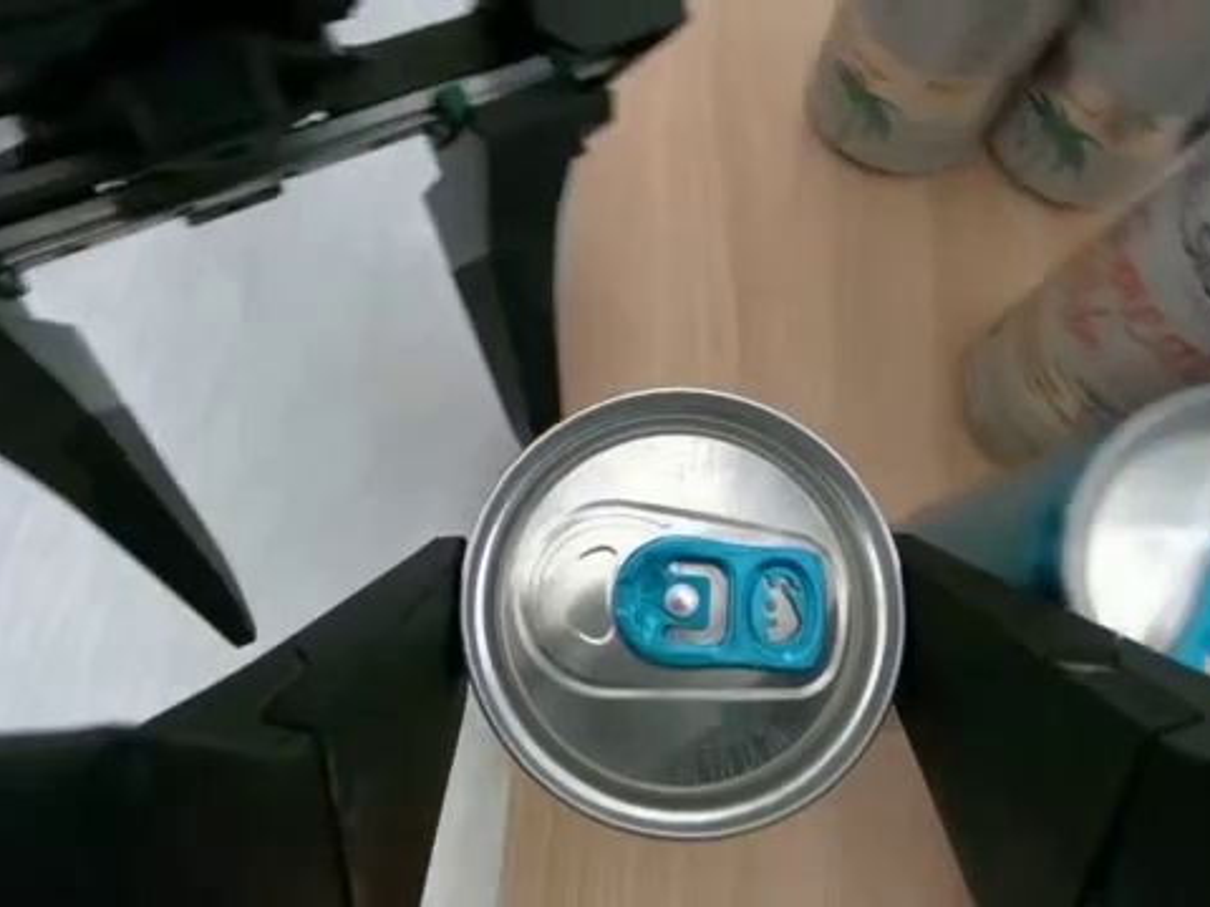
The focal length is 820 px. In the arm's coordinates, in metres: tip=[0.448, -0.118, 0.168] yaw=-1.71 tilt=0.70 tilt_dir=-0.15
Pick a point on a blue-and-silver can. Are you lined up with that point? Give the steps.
Blue-and-silver can: pixel (681, 613)
Going straight down, the gripper lands at: (675, 593)
Error right in the image ≈ -0.001 m
Error up in the image ≈ -0.005 m
Image right, in the arm's axes = (cos(yaw), sin(yaw)) = (cos(-1.71), sin(-1.71)) = (-0.139, -0.990)
Image up, in the arm's axes = (-sin(yaw), cos(yaw)) = (0.990, -0.139)
Move = error right · image right + error up · image up = -0.001 · (-0.139, -0.990) + (-0.005) · (0.990, -0.139) = (-0.005, 0.002) m
Goal = tip + move = (0.448, -0.118) + (-0.005, 0.002) = (0.443, -0.116) m
Length of the move = √((-0.005)² + 0.002²) = 0.005 m
Lined up (within 0.02 m)? 0.005 < 0.02, so yes
